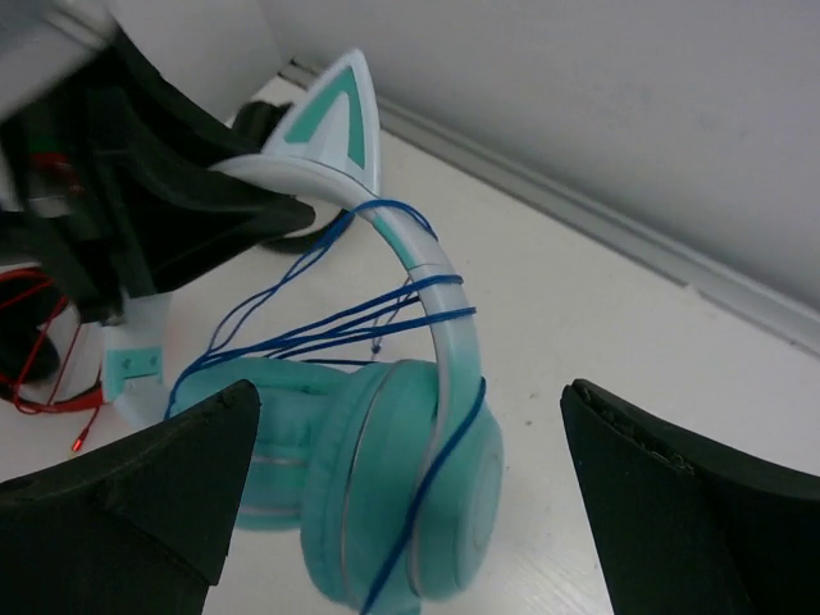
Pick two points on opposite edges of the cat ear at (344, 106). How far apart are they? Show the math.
Real span ≈ 4.3 cm
Opposite edges: (323, 166), (363, 55)
Span in the image = √((363 − 323)² + (166 − 55)²) = 118 px
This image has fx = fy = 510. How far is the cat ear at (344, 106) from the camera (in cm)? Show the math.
Depth = focal length × real span ÷ span in the image = 510 × 4.3 ÷ 118 = 18.6 cm
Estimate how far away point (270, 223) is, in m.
0.224
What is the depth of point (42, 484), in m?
0.073
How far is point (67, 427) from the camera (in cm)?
54.2
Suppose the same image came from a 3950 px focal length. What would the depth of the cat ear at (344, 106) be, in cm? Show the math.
Depth = focal length × real span ÷ span in the image = 3950 × 4.3 ÷ 118 = 143.9 cm
